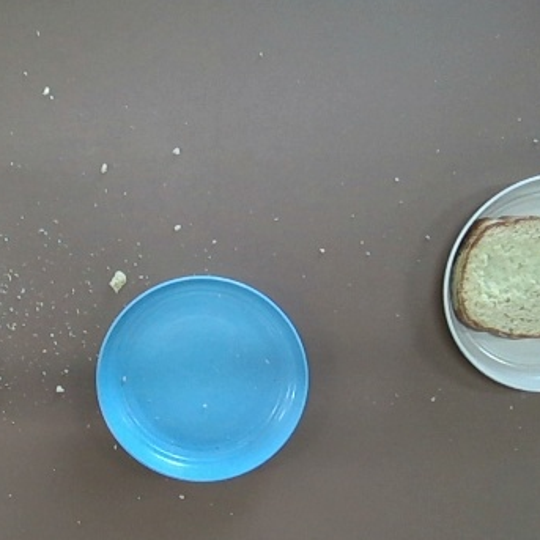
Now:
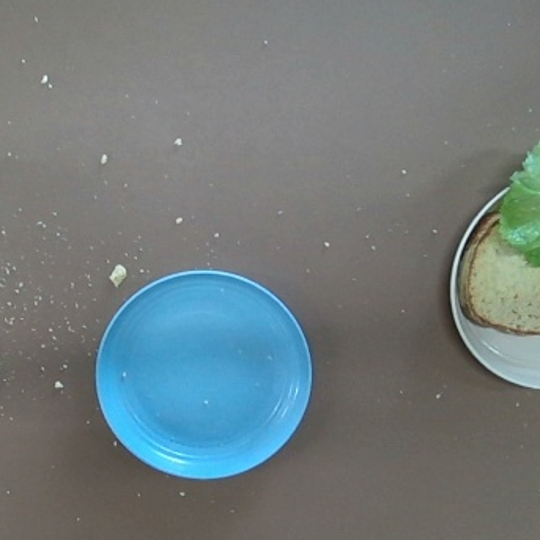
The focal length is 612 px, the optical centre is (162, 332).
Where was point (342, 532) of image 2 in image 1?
[341, 533]
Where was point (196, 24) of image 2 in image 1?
[193, 37]
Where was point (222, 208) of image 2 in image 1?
[220, 215]
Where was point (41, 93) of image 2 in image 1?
[43, 104]
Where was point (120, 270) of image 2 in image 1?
[120, 276]
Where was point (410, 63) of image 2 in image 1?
[401, 74]
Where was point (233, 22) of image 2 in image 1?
[229, 35]
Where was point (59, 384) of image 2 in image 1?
[60, 389]
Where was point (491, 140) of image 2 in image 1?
[482, 148]
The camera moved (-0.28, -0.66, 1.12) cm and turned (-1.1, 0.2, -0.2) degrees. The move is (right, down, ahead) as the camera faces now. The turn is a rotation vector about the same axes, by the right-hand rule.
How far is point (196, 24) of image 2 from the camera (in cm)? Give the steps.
Same point in image 1: (193, 37)
Lens distortion: small
With the camera's turn undone = (193, 37) rotated by (1.1, -0.2, 0.2) degrees = (192, 23)
Parallax in x = 192 - 196 = -4 px, too small to triangulate
Depth ≈ 52.8 cm
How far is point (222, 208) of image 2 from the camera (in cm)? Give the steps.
Same point in image 1: (220, 215)
Lens distortion: small
With the camera's turn undone = (220, 215) rotated by (1.1, -0.2, 0.2) degrees = (218, 203)
Parallax in y = 203 - 208 = -5 px, too small to triangulate
Depth ≈ 55.7 cm
